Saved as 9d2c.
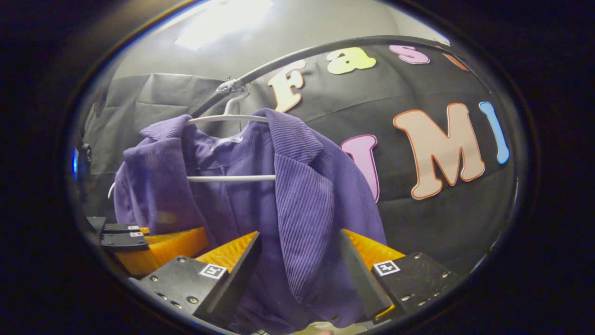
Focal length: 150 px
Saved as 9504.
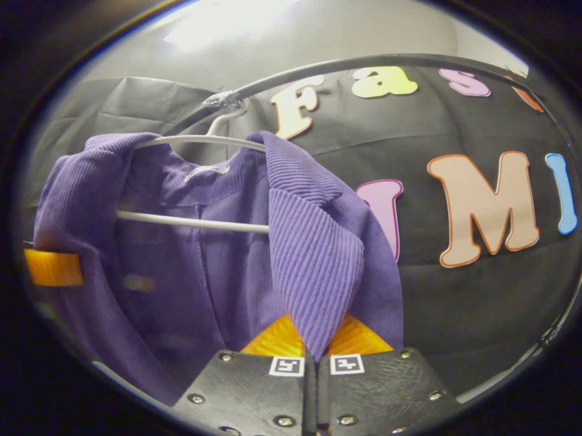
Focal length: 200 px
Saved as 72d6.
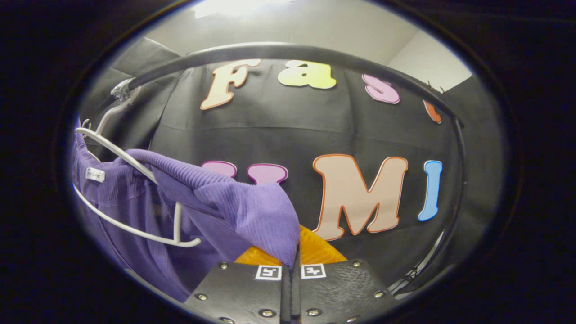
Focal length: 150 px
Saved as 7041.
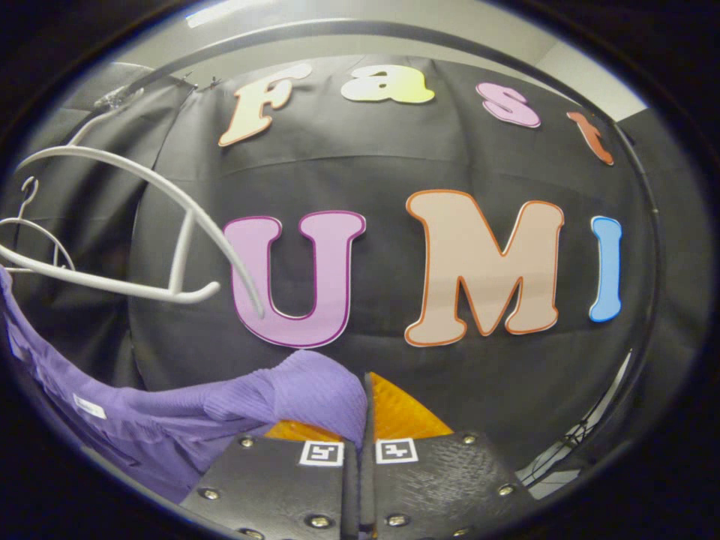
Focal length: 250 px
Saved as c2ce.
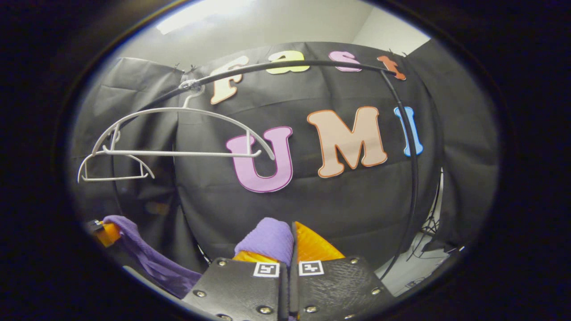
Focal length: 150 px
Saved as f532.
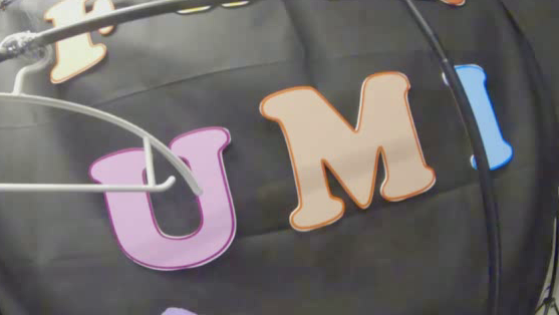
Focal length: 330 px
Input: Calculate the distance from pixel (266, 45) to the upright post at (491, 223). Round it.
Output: approx. 58 cm
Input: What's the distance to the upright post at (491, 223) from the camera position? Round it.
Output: approx. 32 cm
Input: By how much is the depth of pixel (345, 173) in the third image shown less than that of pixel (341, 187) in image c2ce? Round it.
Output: 18 cm
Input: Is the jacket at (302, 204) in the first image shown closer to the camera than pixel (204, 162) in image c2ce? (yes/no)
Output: yes
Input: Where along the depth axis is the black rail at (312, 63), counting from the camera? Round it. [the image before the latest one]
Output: approx. 24 cm
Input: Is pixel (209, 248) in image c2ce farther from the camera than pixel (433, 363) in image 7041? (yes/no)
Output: yes
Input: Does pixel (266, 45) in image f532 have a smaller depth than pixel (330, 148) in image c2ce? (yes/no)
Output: no
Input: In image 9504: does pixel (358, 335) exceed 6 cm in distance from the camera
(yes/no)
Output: yes
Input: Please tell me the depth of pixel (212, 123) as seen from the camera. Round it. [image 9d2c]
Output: approx. 61 cm
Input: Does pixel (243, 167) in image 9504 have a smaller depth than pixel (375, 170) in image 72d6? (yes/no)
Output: yes
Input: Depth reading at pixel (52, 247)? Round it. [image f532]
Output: approx. 52 cm
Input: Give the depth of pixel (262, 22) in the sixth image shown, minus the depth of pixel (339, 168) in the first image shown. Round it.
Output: 53 cm
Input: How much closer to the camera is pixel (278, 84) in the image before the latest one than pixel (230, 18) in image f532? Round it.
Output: 11 cm
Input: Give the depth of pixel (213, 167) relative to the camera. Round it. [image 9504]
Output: approx. 19 cm
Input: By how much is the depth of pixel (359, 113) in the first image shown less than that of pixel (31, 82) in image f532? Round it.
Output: 17 cm
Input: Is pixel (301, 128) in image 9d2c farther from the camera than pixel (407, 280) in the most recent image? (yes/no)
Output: no
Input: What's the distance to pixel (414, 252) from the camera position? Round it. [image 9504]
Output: approx. 39 cm
